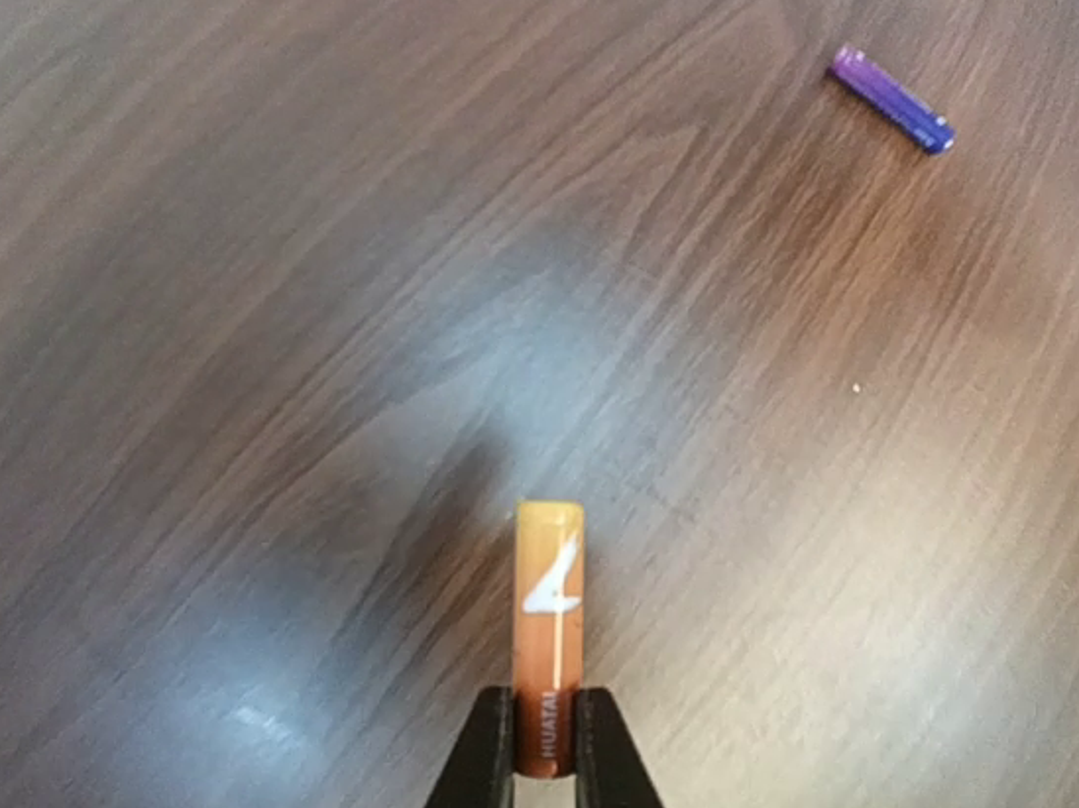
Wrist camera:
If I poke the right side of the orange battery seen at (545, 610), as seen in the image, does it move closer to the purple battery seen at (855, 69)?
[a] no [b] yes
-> [a]
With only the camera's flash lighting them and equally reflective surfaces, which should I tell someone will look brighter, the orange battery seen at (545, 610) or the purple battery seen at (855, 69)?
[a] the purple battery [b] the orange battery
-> [b]
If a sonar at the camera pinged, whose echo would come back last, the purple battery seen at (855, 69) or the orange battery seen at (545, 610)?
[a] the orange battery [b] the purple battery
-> [b]
